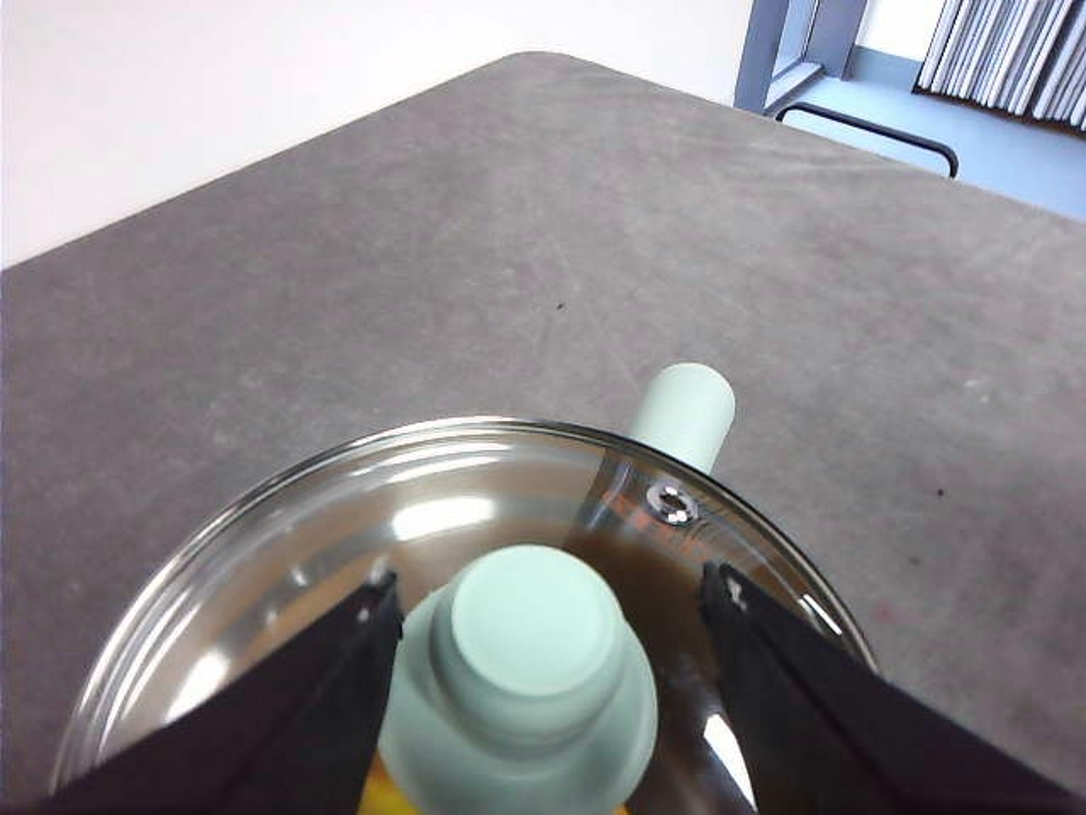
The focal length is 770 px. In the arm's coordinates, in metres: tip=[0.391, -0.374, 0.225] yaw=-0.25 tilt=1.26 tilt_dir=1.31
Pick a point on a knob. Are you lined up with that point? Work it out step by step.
Knob: at (526, 671)
Going straight down, the gripper lands at: (561, 600)
Gap right in the image: about -0.005 m
Gap up in the image: about -0.012 m
Image right, in the arm's axes = (cos(yaw), sin(yaw)) = (cos(-0.25), sin(-0.25)) = (0.969, -0.247)
Image up, in the arm's axes = (-sin(yaw), cos(yaw)) = (0.247, 0.969)
Move = gap right * image right + gap up * image up = -0.005 * (0.969, -0.247) + (-0.012) * (0.247, 0.969) = (-0.008, -0.010) m
New position = tip + move = (0.391, -0.374) + (-0.008, -0.010) = (0.383, -0.384) m
Distance to move = sqrt((-0.008)^2 + (-0.010)^2) = 0.013 m
Lined up (within 0.02 m)? 0.013 < 0.02, so yes
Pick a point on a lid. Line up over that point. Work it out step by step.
Lid: at (340, 527)
Going straight down, the gripper lands at: (561, 600)
Gap right in the image: about -0.052 m
Gap up in the image: about 0.049 m
Image right, in the arm's axes = (cos(yaw), sin(yaw)) = (cos(-0.25), sin(-0.25)) = (0.969, -0.247)
Image up, in the arm's axes = (-sin(yaw), cos(yaw)) = (0.247, 0.969)
Move = gap right * image right + gap up * image up = -0.052 * (0.969, -0.247) + 0.049 * (0.247, 0.969) = (-0.038, 0.060) m
New position = tip + move = (0.391, -0.374) + (-0.038, 0.060) = (0.353, -0.314) m
Distance to move = sqrt((-0.038)^2 + 0.060^2) = 0.071 m
Lined up to begin with (within 0.02 m)? 0.071 >= 0.02, so no
